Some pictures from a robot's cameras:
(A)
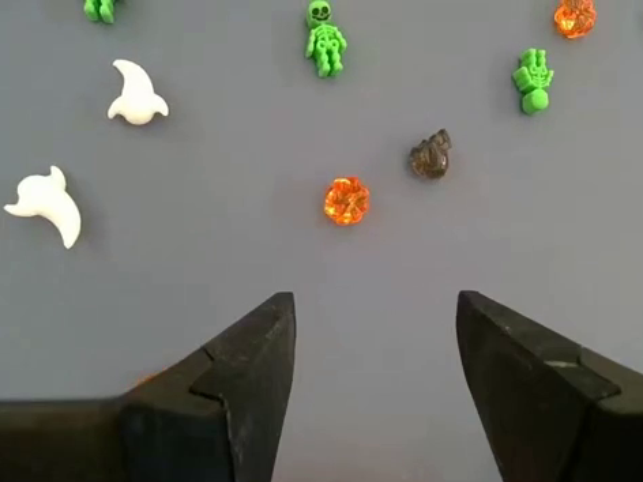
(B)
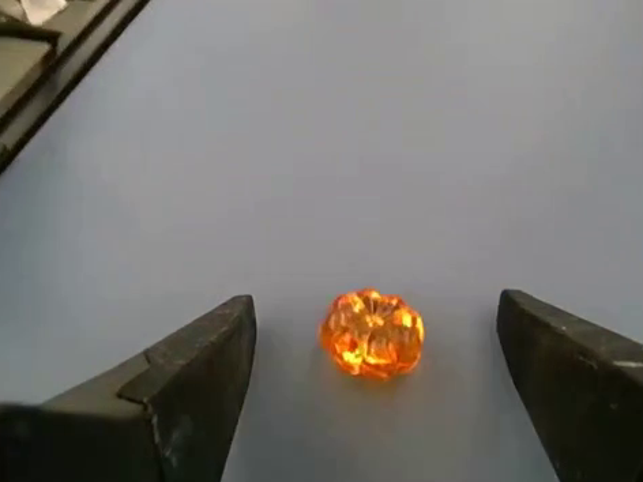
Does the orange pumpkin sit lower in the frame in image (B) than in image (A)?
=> yes
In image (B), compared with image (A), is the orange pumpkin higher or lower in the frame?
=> lower
